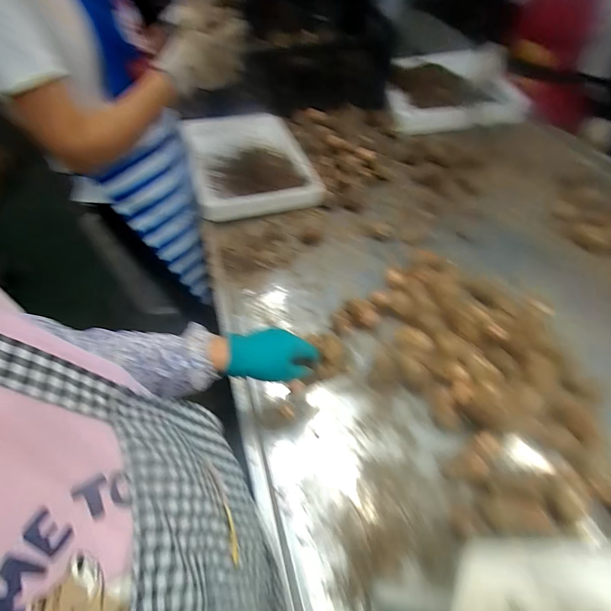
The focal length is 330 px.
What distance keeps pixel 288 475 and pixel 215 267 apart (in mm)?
449

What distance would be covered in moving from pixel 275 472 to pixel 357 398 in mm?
169

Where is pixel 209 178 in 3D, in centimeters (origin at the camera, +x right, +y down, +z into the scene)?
(-27.7, -36.4, 95.3)

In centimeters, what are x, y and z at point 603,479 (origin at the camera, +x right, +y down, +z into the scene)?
(40.7, 23.7, 45.3)

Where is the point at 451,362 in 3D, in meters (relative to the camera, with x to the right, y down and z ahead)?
(0.241, 0.094, 0.548)

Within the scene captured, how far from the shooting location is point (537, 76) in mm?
1233

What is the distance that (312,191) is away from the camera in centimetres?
88.0

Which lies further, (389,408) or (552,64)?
(552,64)

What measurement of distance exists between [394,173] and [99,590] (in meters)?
1.035

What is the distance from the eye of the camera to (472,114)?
3.690 feet

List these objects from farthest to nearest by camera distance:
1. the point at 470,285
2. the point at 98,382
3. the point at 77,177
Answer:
the point at 77,177 → the point at 470,285 → the point at 98,382

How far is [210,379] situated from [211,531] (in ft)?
0.659

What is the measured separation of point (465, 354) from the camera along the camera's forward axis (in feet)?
1.815

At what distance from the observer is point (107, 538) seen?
0.581 feet

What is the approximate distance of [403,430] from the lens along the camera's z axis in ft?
1.718

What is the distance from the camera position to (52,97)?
565mm

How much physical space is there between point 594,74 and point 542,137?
33.3 centimetres

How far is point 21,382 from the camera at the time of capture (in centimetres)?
18.3

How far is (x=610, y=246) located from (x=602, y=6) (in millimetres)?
820

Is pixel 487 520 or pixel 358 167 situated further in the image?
pixel 358 167

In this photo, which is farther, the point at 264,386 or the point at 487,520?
the point at 264,386

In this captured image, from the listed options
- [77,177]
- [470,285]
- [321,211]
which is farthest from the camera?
[321,211]

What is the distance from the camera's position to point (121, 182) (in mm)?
739
